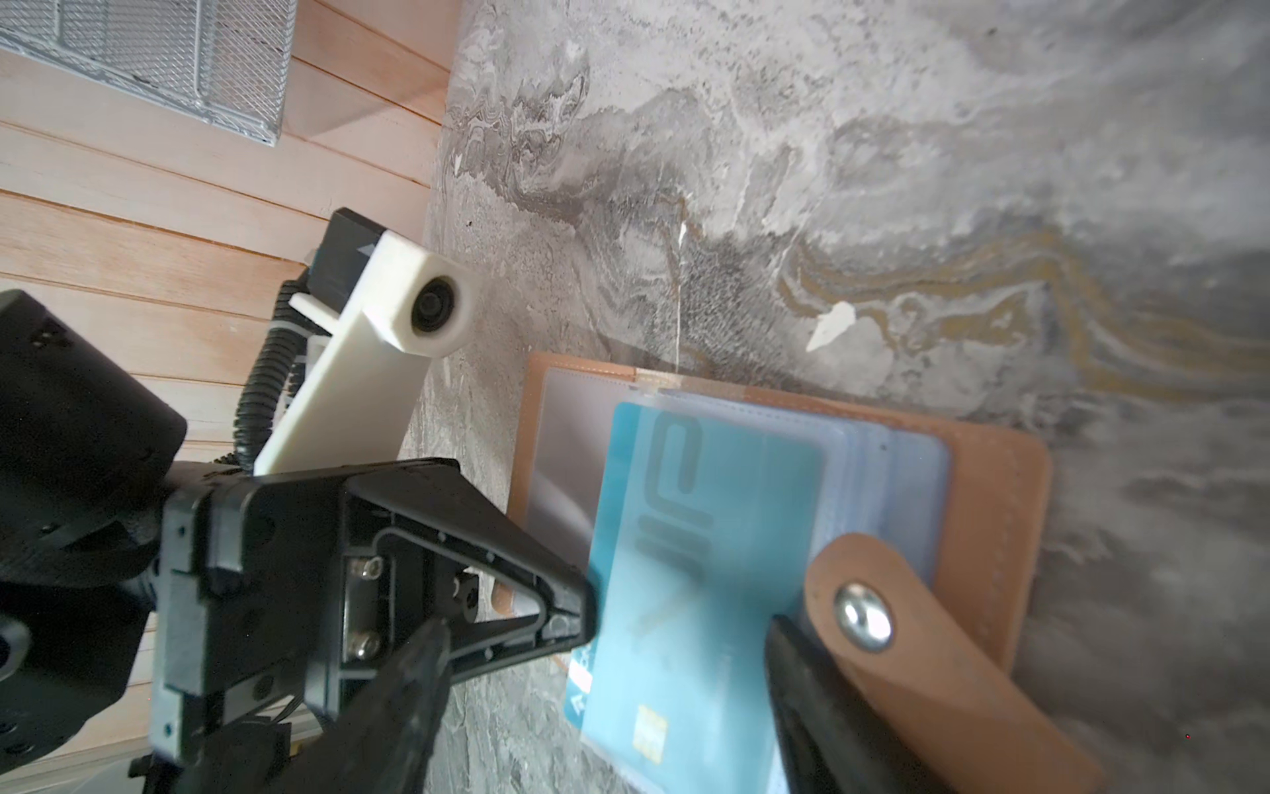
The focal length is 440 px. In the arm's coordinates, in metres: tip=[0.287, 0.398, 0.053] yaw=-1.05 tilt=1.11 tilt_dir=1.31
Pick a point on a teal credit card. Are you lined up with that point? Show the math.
Teal credit card: at (712, 489)
Spot straight below the gripper: (681, 629)
Error right in the picture ≈ 0.011 m
Error up in the picture ≈ 0.031 m
Picture right, in the arm's axes = (cos(yaw), sin(yaw)) = (cos(-1.05), sin(-1.05)) = (0.498, -0.867)
Picture up, in the arm's axes = (-sin(yaw), cos(yaw)) = (0.867, 0.498)
Move = error right * picture right + error up * picture up = 0.011 * (0.498, -0.867) + 0.031 * (0.867, 0.498) = (0.032, 0.006) m
Target = tip + move = (0.287, 0.398) + (0.032, 0.006) = (0.319, 0.404) m
Length of the move = sqrt(0.032^2 + 0.006^2) = 0.033 m
Lined up (within 0.02 m)? 0.033 >= 0.02, so no
